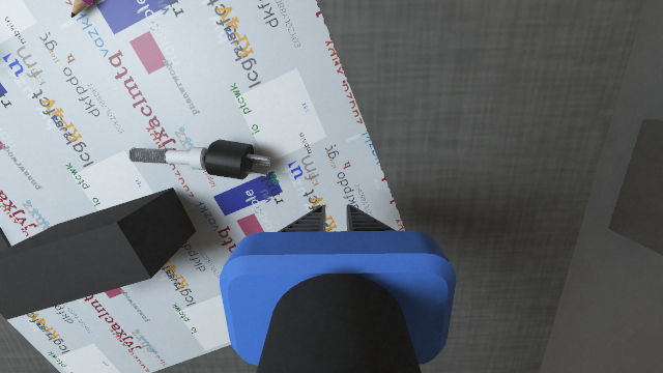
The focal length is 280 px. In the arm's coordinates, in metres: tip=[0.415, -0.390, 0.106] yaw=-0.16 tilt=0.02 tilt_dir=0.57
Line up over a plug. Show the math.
Plug: at (233, 160)
Spot straight below the gripper: (334, 179)
Gap right in the image ≈ -0.074 m
Gap up in the image ≈ 0.028 m
Image right, in the arm's axes = (cos(yaw), sin(yaw)) = (cos(-0.16), sin(-0.16)) = (0.987, -0.159)
Image up, in the arm's axes = (-sin(yaw), cos(yaw)) = (0.159, 0.987)
Move = gap right × image right + gap up × image up = -0.074 × (0.987, -0.159) + 0.028 × (0.159, 0.987) = (-0.069, 0.039) m
New position = tip + move = (0.415, -0.390) + (-0.069, 0.039) = (0.346, -0.351) m
Length of the move = √((-0.069)² + 0.039²) = 0.079 m
Lined up before the move (within 0.02 m)? 0.079 ≥ 0.02, so no
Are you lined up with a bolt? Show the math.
Bolt: at (171, 156)
Spot straight below the gripper: (334, 179)
Gap right in the image ≈ -0.132 m
Gap up in the image ≈ 0.026 m
Image right, in the arm's axes = (cos(yaw), sin(yaw)) = (cos(-0.16), sin(-0.16)) = (0.987, -0.159)
Image up, in the arm's axes = (-sin(yaw), cos(yaw)) = (0.159, 0.987)
Move = gap right × image right + gap up × image up = -0.132 × (0.987, -0.159) + 0.026 × (0.159, 0.987) = (-0.126, 0.047) m
New position = tip + move = (0.415, -0.390) + (-0.126, 0.047) = (0.289, -0.343) m
Length of the move = √((-0.126)² + 0.047²) = 0.134 m
Lined up (within 0.02 m)? 0.134 ≥ 0.02, so no
